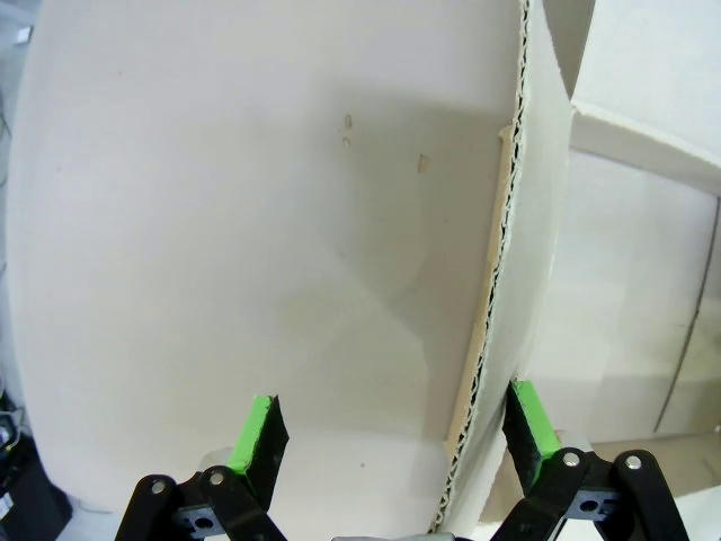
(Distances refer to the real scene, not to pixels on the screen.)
d(the spot at 469,238, the spot at 665,404): 10.7 inches
distance between the spot at 64,366 and the spot at 35,62: 11.4 inches
the spot at 295,277 to the spot at 202,177 straight line: 3.9 inches
the spot at 64,366 z distance from camera: 12.3 inches
depth to the spot at 665,404: 12.2 inches
depth at the spot at 35,62: 9.8 inches
distance camera to the spot at 202,177: 10.8 inches
